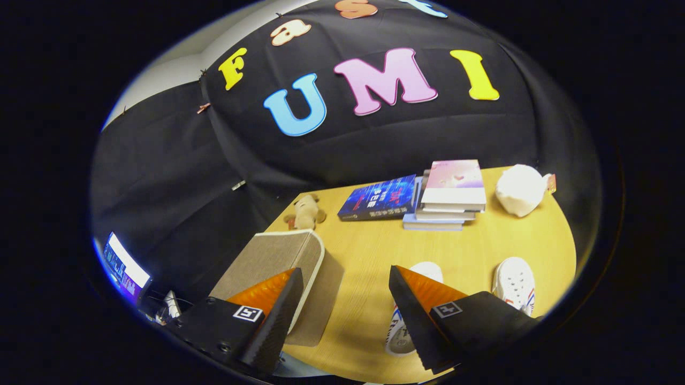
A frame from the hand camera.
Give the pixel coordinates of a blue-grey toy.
not in this picture
camera to the point at <286, 94> distance pls
Use cm.
68.9 cm
Does the photo show a wooden table? Return a boolean.
true
Give me the depth of the small plush toy at <306, 212>. Use cm.
68.1 cm
Roughly how far is the point at <259, 118> from the point at <317, 296> in the actual scene (cm)?
101.5 cm
